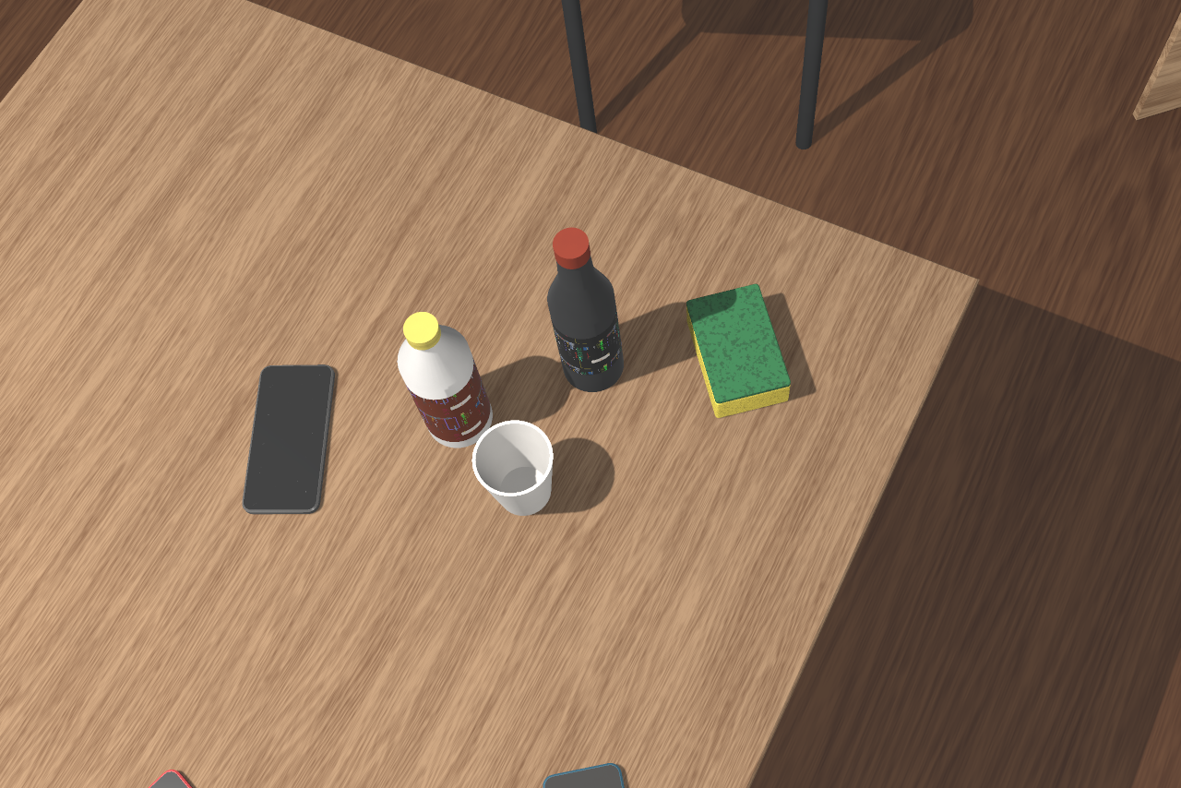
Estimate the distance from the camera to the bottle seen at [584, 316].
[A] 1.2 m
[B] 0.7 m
A
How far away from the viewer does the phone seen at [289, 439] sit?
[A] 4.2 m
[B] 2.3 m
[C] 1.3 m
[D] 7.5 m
C
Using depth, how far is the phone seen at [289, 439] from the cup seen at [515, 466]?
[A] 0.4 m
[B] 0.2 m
B
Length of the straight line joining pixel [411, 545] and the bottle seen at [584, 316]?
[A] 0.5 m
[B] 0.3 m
B
